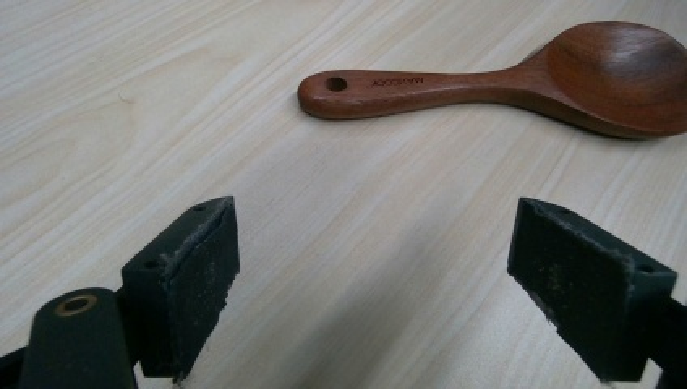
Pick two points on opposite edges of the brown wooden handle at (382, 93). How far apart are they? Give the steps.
Actual size: about 10.3 cm
Edges: (298, 94), (512, 92)
Size in the image = sqrt((512 - 298)^2 + (94 - 92)^2) = 214 px
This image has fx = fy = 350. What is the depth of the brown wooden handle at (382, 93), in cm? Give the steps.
Distance from the camera = focal length * actual size / size in the image = 350 * 10.3 / 214 = 16.8 cm
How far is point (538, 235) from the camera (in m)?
0.085
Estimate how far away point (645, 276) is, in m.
0.063
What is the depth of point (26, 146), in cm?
14.8
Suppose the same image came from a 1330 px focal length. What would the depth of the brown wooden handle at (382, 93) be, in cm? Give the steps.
Distance from the camera = focal length * actual size / size in the image = 1330 * 10.3 / 214 = 64.0 cm
